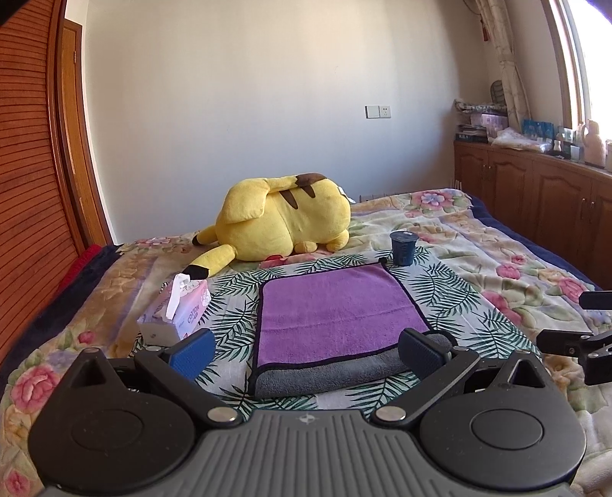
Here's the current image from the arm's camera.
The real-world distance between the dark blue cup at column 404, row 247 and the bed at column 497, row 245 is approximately 36 centimeters.
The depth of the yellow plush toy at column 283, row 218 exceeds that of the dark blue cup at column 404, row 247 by 15 centimeters.
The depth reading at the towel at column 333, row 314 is 48 centimeters.
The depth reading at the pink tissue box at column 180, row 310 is 45 centimeters.
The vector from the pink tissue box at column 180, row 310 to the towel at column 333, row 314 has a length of 26 centimeters.
